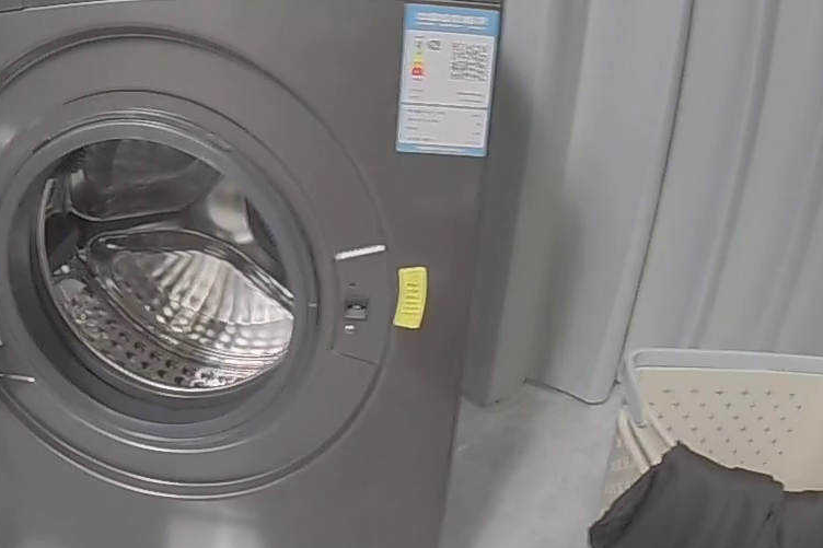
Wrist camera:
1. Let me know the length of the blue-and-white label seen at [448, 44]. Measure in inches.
4.4in
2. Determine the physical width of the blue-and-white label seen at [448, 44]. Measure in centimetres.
7.0cm
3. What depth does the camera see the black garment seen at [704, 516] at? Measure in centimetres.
46.6cm
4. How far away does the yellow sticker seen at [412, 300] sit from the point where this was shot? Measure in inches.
19.1in
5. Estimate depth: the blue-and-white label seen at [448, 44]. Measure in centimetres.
40.0cm
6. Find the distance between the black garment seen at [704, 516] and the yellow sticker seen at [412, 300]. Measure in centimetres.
34.0cm
